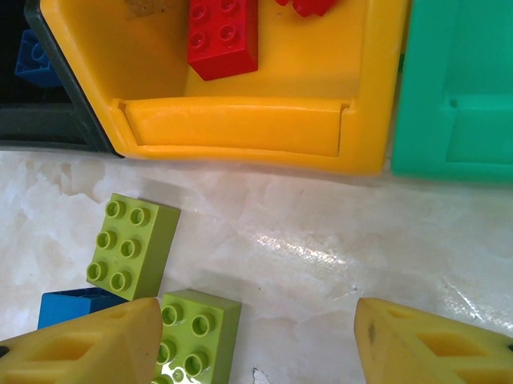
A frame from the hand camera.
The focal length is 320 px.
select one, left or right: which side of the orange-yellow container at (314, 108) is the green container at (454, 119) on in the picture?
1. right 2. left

1

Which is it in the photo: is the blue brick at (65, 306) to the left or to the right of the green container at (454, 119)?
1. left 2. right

1

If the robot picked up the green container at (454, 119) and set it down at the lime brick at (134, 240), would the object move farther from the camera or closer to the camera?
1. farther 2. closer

1

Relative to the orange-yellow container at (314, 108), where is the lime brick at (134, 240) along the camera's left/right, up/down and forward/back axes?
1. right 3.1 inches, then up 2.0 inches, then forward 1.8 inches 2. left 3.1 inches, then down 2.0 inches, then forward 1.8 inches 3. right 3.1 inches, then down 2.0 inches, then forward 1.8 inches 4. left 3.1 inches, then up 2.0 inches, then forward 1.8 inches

2

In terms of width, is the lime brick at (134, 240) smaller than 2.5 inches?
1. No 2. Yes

2

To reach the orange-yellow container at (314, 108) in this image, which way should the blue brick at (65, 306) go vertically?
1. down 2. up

2

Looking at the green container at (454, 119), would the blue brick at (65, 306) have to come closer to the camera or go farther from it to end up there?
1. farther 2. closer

2

